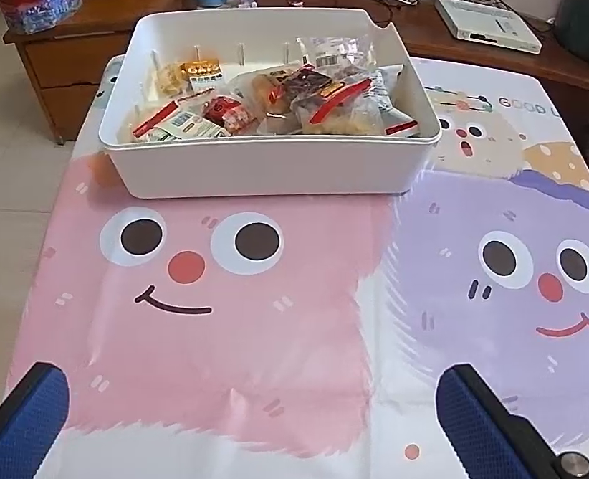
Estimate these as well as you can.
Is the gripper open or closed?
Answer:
Open
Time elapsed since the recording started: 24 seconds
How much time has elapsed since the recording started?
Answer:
24 seconds
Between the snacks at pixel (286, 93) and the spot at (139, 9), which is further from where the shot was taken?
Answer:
It would be the spot at (139, 9).
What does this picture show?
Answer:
A white bin of packaged items sits on a table covered with a cartoon-face tablecloth, with two blue and black gripper fingers in the foreground.
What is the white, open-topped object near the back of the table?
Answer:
A plastic storage bin
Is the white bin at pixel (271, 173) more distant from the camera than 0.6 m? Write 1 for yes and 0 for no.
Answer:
0
